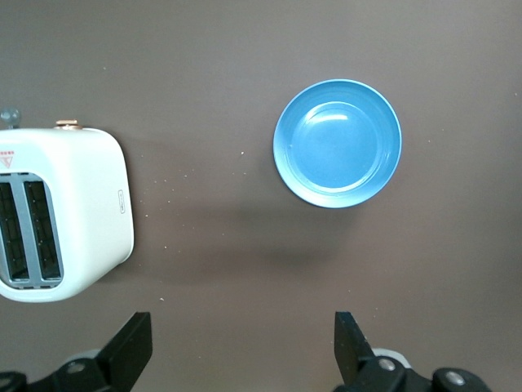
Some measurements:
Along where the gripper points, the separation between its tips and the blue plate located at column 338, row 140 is 356 mm.
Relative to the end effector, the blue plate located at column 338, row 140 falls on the right.
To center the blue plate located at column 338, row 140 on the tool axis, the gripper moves 129 mm right and 125 mm up.
